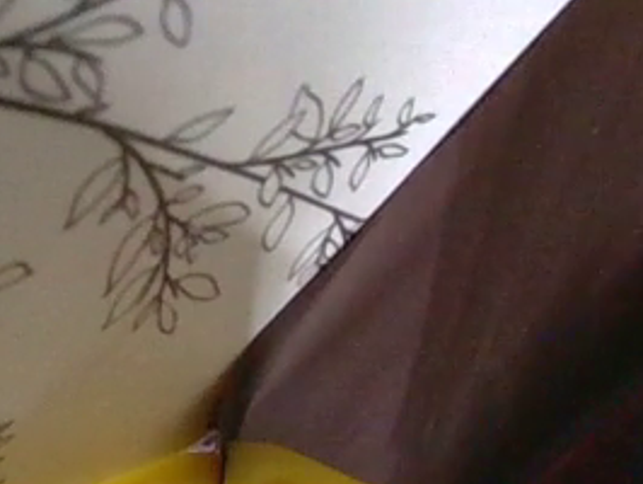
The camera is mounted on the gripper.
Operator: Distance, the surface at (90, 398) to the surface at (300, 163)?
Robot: about 0.024 m
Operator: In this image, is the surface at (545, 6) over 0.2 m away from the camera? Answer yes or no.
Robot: no
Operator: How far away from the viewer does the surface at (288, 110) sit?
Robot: about 0.062 m
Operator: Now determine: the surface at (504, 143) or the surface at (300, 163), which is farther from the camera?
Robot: the surface at (504, 143)
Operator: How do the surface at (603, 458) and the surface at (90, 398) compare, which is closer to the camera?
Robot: the surface at (90, 398)
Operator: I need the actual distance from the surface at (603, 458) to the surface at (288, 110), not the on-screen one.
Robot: about 0.087 m
